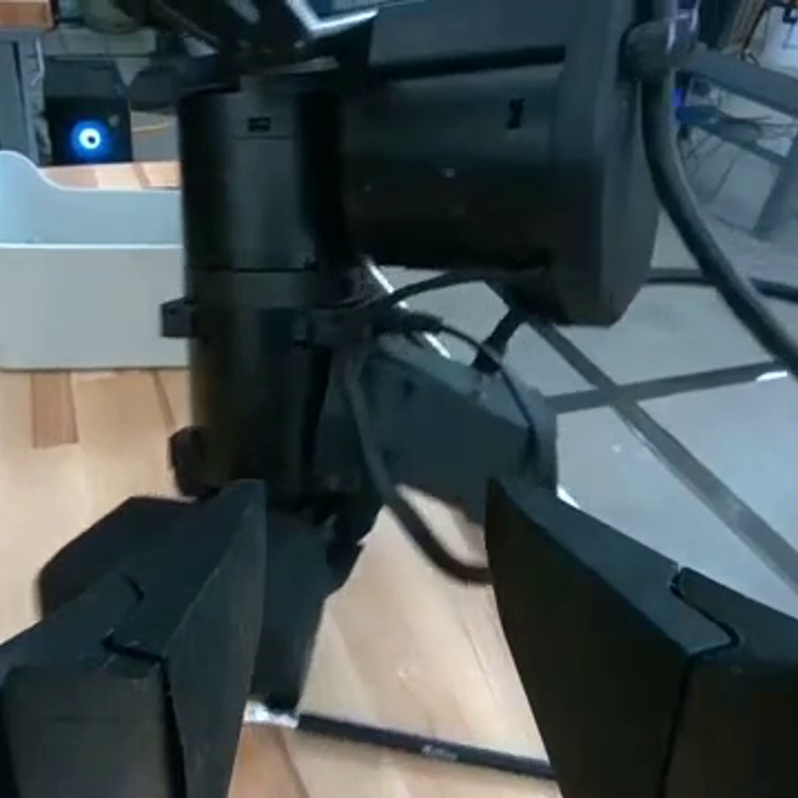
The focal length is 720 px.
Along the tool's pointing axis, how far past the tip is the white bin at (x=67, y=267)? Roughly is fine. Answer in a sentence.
Measured along the approach axis, the fingertips are short of the white bin at (x=67, y=267) by 27 cm.
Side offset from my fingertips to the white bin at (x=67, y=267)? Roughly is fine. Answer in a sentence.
Laterally, the white bin at (x=67, y=267) lies away from the gripper tips by 14 cm left.
